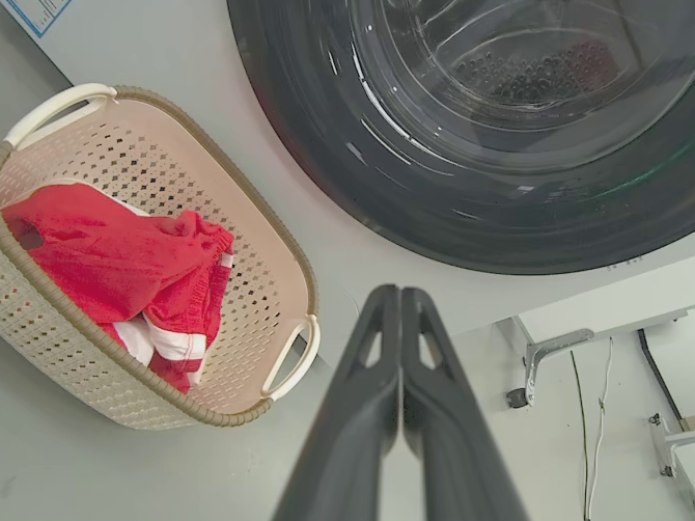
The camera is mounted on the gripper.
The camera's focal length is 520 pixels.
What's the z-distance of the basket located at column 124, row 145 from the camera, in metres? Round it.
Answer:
0.47 m
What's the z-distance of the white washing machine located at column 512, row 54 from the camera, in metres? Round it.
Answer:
0.44 m
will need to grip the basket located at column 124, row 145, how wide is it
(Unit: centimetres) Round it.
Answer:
27 cm
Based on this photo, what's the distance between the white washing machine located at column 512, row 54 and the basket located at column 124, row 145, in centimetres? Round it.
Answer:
36 cm
